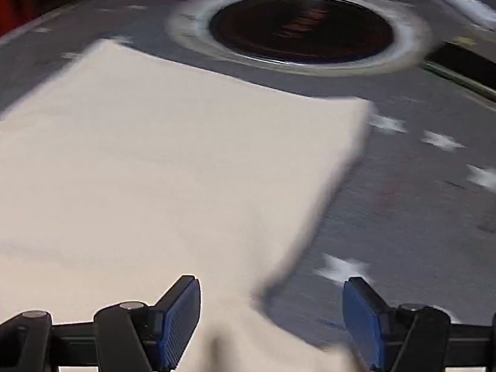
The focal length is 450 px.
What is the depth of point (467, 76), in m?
0.407
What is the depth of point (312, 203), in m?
0.267
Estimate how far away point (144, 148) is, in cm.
30.8
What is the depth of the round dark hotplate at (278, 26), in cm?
54.5
